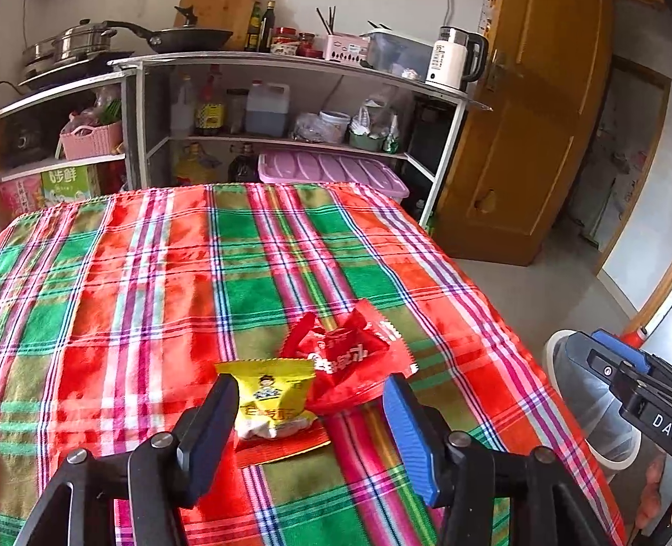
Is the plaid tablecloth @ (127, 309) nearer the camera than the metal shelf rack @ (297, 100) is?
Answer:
yes
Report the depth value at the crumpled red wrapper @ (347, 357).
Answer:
It's about 19.5 cm away.
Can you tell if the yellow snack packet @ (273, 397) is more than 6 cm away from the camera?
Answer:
yes
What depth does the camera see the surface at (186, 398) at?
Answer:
Roughly 15.7 cm from the viewpoint.
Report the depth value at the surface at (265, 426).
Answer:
14.0 cm or so.
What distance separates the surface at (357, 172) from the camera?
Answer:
The surface at (357, 172) sits about 111.4 cm away.
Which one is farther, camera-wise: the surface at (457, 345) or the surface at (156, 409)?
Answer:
I think the surface at (457, 345).
